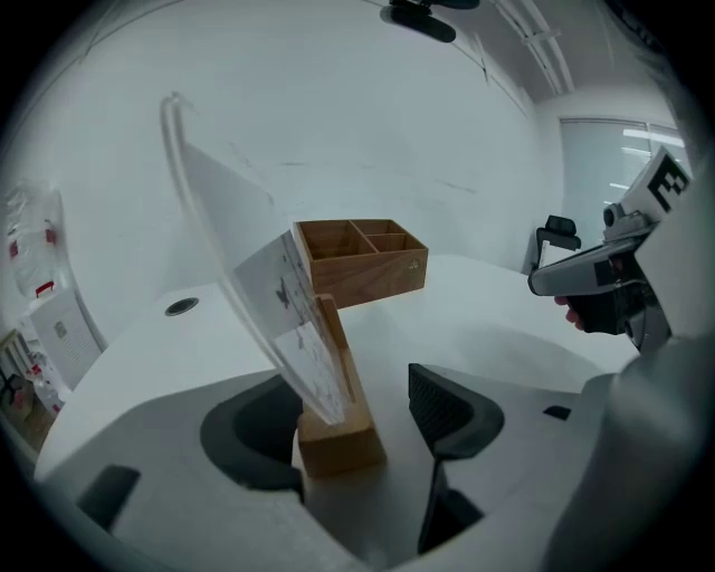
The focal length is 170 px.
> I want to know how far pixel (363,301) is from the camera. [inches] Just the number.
9
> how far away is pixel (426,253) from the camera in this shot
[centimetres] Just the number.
26
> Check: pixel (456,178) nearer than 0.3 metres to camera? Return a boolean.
false
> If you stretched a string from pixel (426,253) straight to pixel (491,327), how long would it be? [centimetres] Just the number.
15
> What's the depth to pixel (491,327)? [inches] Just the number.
7
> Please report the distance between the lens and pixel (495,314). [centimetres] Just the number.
21
